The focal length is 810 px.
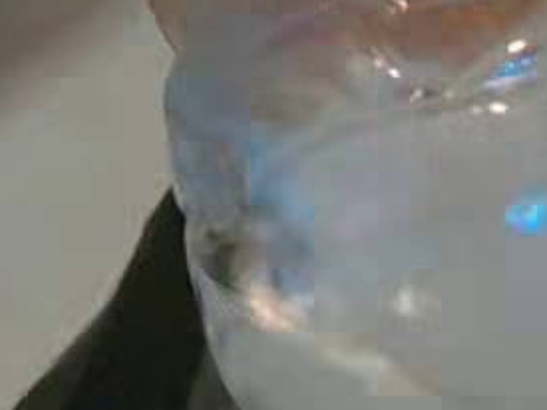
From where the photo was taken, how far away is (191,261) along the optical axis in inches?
2.89

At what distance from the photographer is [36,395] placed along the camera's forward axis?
6.9 centimetres

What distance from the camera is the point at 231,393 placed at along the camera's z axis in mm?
72

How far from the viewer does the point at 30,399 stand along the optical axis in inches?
2.71

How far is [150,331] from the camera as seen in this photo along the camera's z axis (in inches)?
2.70

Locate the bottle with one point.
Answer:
(428, 231)
